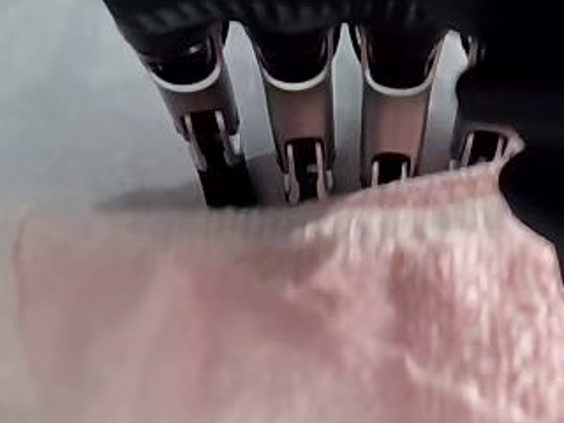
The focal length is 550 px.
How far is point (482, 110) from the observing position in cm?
6.7

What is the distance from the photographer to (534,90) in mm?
59

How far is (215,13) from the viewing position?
0.09 m

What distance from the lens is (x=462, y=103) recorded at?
71 mm

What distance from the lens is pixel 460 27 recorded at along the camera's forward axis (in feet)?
0.22
